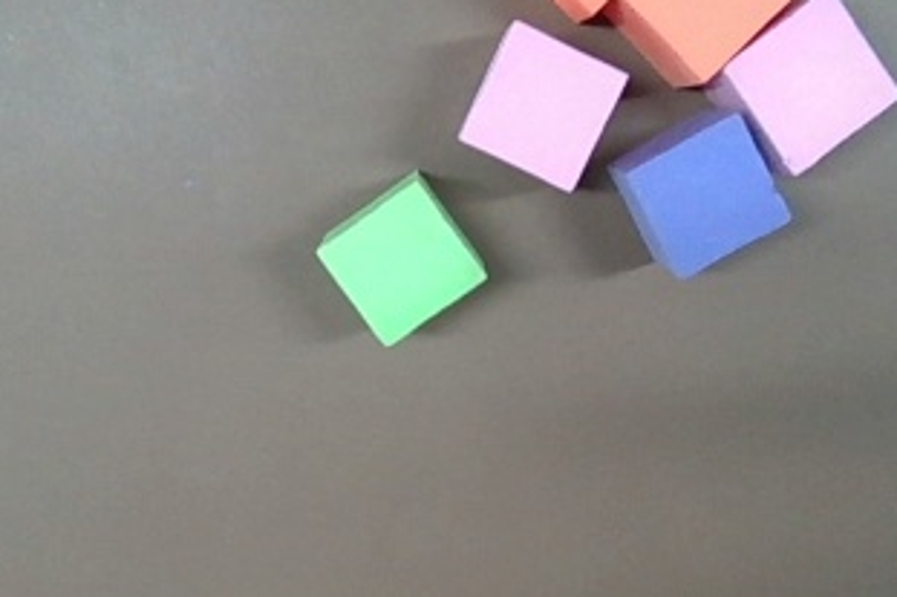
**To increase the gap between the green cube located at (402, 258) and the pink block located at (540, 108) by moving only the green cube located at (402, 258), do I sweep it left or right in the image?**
Left.

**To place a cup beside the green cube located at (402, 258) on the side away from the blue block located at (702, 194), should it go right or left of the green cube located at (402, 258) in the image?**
Left.

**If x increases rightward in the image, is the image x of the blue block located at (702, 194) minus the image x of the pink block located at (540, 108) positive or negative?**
Positive.

